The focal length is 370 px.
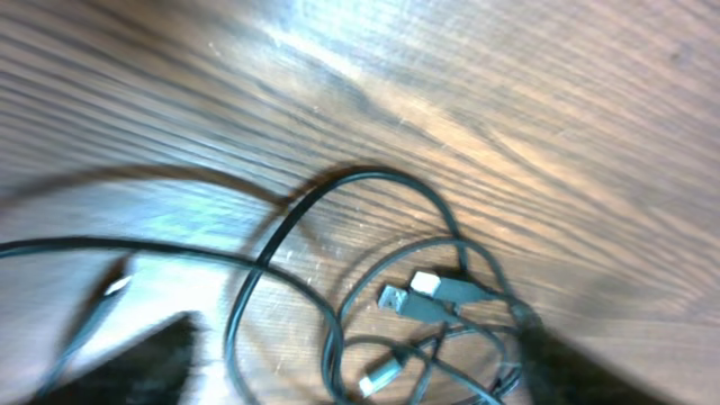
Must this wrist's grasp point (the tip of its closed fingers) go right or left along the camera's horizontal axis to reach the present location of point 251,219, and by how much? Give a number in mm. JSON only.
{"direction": "left", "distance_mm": 43}

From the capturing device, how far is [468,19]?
0.422 ft

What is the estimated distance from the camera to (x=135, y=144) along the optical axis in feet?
0.39

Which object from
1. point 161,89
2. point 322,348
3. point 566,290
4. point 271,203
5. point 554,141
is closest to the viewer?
point 161,89

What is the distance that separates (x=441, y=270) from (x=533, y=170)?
0.07 m

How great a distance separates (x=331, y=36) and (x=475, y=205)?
0.10 m

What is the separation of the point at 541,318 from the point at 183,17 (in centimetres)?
26.9

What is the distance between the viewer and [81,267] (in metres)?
0.14

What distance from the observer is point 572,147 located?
176 mm

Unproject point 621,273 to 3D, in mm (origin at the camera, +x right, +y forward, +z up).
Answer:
(182, 253, -50)

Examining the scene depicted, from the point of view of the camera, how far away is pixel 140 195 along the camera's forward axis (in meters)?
0.13

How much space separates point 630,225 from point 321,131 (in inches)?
8.17

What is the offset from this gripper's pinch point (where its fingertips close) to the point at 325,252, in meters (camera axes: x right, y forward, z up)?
(-0.015, 0.071, 0.011)

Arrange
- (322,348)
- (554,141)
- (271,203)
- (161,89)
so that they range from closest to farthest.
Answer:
(161,89) < (271,203) < (554,141) < (322,348)

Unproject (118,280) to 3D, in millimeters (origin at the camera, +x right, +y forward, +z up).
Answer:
(-96, 144, -31)

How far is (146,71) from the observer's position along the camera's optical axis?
4.31 inches

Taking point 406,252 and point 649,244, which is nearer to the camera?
point 406,252

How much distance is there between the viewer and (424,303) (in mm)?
197

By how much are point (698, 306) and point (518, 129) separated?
30.6cm

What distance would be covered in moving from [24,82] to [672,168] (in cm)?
29.3

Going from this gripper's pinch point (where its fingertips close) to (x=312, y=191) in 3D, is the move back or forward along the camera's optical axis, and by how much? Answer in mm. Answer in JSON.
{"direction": "forward", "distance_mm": 52}

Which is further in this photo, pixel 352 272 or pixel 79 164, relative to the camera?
pixel 352 272

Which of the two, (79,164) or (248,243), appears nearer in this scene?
(79,164)

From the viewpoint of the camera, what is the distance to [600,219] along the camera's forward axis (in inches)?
8.40

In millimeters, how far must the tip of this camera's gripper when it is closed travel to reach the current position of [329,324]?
102

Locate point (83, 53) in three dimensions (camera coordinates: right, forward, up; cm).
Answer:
(-7.9, 10.3, 4.2)

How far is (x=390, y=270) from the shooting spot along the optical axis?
0.607ft
